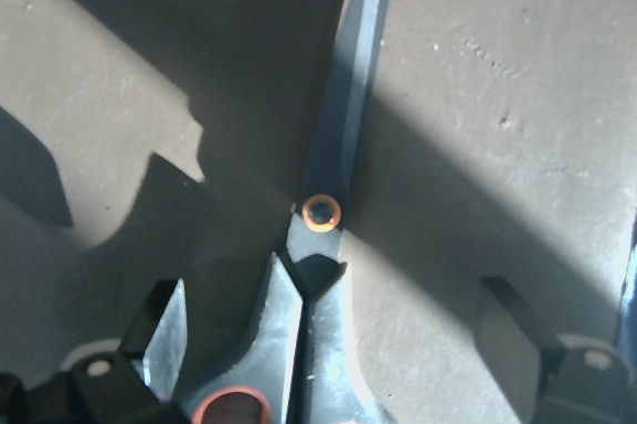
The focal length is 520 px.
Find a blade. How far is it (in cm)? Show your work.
Position in the image: (339, 133)
Edges: (328, 81), (369, 90)
Size in pixels = √((369 - 328)² + (90 - 81)²) = 42 px
Actual size ≈ 1.1 cm
Depth = focal length × actual size / size in pixels = 520 × 1.1 / 42 = 13.6 cm
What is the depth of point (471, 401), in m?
0.155
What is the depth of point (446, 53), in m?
0.140
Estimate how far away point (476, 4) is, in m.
0.138
